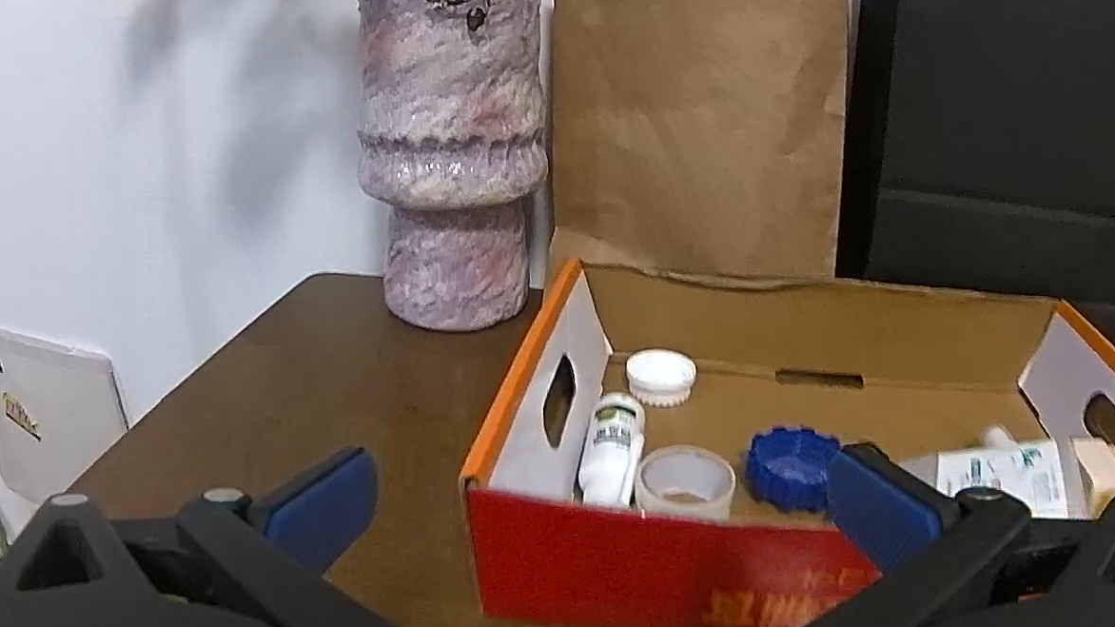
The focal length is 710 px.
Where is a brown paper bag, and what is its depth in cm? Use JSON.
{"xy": [695, 116], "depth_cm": 47.0}
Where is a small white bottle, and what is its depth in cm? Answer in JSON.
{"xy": [612, 443], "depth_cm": 33.2}
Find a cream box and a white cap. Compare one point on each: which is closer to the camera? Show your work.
Cream box: pixel (1106, 473), depth: about 27.9 cm
White cap: pixel (662, 376), depth: about 41.9 cm
Compare the depths: 27.9 < 41.9
Answer: cream box
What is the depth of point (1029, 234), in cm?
41.7
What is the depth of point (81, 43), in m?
0.575
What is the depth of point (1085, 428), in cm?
34.6
